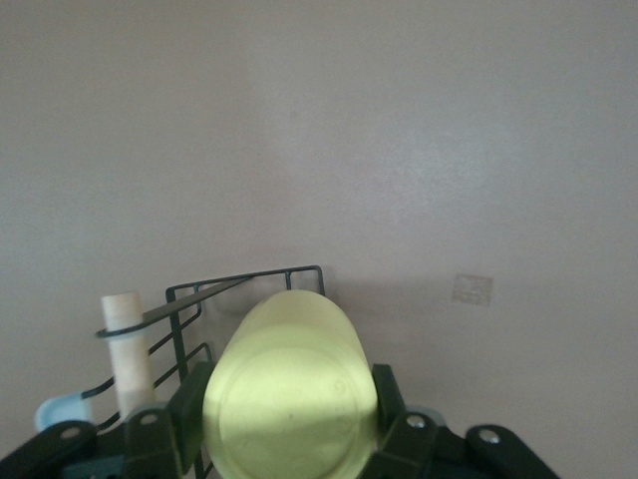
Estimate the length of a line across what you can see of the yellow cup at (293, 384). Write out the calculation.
Actual span ≈ 5.4 cm
Edges: (208, 384), (374, 384)
Span in pixels = 374 − 208 = 166 px
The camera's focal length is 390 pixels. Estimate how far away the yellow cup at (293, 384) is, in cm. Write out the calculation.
Distance = focal length × actual span / span in pixels = 390 × 5.4 / 166 = 12.7 cm
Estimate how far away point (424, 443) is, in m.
0.102
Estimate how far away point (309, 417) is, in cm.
11.7
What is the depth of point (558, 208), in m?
0.298
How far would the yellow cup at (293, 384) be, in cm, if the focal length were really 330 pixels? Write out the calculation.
Distance = focal length × actual span / span in pixels = 330 × 5.4 / 166 = 10.7 cm
